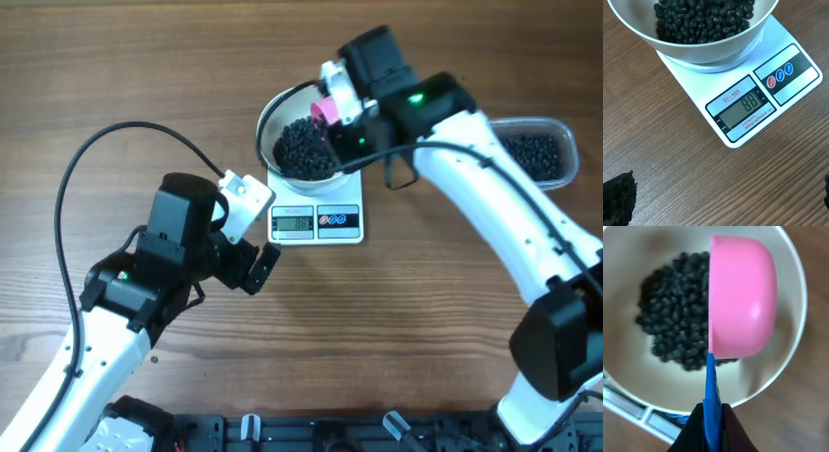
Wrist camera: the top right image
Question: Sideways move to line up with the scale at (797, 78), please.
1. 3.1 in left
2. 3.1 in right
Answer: 2. 3.1 in right

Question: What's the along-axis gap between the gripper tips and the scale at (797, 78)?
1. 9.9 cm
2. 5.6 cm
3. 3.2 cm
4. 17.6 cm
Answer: 4. 17.6 cm

